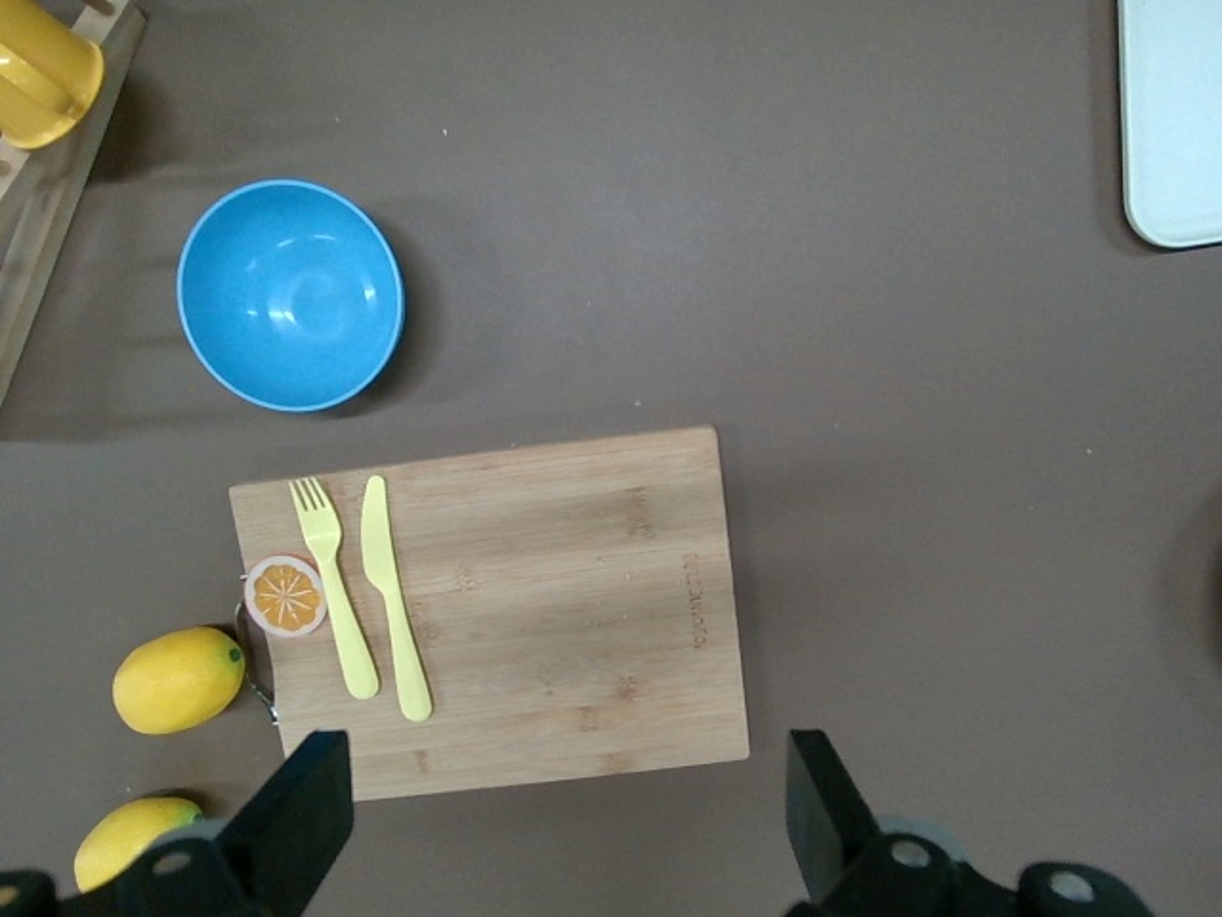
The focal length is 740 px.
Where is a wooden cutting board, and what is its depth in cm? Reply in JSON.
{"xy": [566, 568], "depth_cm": 50.3}
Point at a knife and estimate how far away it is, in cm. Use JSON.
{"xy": [375, 514], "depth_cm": 49.7}
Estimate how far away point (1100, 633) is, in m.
0.52
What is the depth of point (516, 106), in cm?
47.1
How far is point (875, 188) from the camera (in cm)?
47.6
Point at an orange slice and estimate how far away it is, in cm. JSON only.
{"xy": [287, 602], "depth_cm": 50.4}
